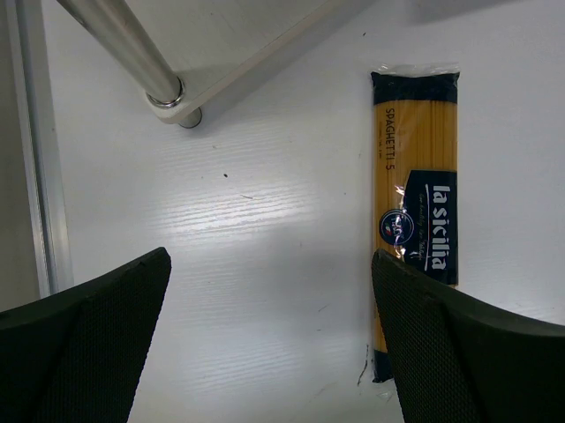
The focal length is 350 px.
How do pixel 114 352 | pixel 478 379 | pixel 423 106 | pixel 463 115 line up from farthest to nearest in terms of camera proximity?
pixel 463 115 → pixel 423 106 → pixel 114 352 → pixel 478 379

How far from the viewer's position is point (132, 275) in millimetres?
117

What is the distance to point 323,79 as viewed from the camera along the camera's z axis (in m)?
0.334

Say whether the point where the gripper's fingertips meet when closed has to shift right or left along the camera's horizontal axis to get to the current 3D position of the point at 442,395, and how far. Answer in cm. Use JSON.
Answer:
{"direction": "right", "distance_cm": 4.6}

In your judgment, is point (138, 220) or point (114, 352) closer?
point (114, 352)

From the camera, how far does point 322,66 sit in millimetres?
334

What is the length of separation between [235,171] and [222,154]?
0.021m

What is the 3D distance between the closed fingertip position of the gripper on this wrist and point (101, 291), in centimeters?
6.9

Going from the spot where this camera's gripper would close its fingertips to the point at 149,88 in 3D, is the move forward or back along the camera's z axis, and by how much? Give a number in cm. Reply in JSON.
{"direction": "forward", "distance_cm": 8.3}

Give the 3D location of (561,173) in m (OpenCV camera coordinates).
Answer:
(0.270, -0.040, 0.332)

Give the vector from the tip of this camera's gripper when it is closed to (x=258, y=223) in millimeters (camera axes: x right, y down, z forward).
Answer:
(-17, -8, 179)

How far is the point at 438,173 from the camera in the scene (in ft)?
1.005

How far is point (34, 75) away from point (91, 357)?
1.157 ft

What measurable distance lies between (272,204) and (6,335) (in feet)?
0.887

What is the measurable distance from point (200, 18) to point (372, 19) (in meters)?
0.172

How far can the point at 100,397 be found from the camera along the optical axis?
97 millimetres

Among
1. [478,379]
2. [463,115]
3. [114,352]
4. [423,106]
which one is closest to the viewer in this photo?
[478,379]

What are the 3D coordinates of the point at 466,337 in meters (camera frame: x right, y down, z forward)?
(0.040, 0.027, 0.074)

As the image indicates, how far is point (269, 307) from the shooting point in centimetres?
32.5

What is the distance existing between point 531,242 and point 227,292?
0.295 meters

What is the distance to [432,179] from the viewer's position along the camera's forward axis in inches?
12.01

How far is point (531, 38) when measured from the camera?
33.6 cm

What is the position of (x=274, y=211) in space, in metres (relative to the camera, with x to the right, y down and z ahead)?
(-0.008, -0.004, 0.329)

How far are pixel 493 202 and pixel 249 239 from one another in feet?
0.774

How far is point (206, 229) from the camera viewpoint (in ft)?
1.075

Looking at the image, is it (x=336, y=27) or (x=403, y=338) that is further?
(x=336, y=27)
